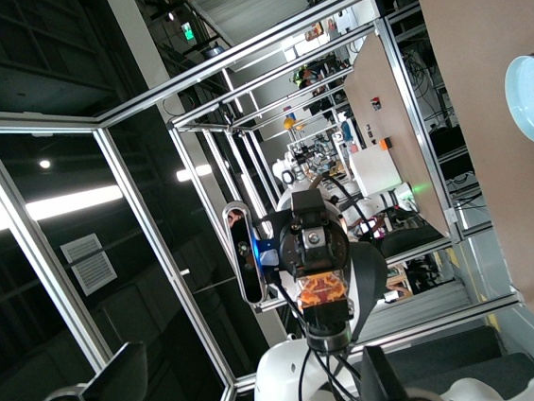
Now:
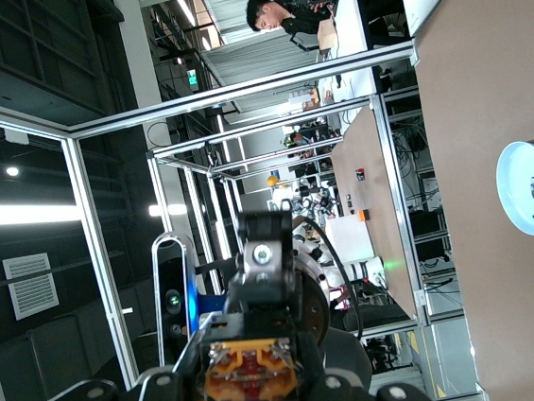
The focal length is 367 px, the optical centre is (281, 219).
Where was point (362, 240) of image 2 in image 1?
[387, 169]
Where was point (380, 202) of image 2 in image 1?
[399, 129]
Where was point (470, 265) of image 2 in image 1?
[492, 179]
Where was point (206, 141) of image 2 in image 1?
[219, 102]
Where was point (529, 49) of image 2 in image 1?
out of view
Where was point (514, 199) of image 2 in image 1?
[525, 111]
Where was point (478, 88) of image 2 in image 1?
[479, 4]
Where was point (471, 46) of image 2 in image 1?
out of view
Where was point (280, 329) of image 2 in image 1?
[326, 265]
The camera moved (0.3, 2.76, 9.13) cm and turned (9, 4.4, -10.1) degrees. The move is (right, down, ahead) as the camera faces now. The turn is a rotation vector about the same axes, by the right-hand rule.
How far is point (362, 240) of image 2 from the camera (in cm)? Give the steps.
Match in image 1: (387, 169)
Lens distortion: small
Without the rotation = (387, 169) rotated by (-9, -4.4, 10.1) degrees = (359, 243)
Shift in x = 359 - 362 = -3 px, too small to triangulate
Estimated depth ~ 268.6 cm
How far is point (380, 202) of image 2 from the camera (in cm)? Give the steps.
Match in image 1: (399, 129)
Lens distortion: small
Without the rotation = (399, 129) rotated by (-9, -4.4, 10.1) degrees = (375, 208)
Shift in y = 208 - 202 = 6 px, too small to triangulate
Estimated depth ~ 216.2 cm
